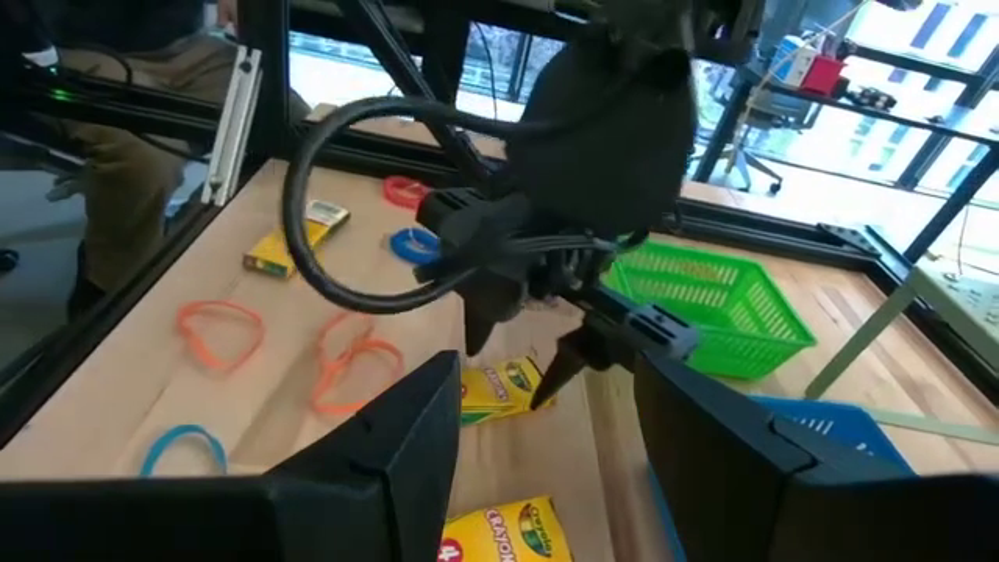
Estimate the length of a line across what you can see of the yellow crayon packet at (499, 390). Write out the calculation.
True size ≈ 3.8 cm
Edge pixels: (495, 363), (504, 416)
Apparent size = √((504 − 495)² + (416 − 363)²) = 54 px
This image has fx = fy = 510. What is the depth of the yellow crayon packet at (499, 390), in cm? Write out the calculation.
Depth = focal length × true size ÷ apparent size = 510 × 3.8 ÷ 54 = 35.9 cm
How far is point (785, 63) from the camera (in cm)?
205.9
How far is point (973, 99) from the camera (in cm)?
311.7
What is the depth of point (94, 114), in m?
0.521
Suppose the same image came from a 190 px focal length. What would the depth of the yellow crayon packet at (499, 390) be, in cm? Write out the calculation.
Depth = focal length × true size ÷ apparent size = 190 × 3.8 ÷ 54 = 13.4 cm
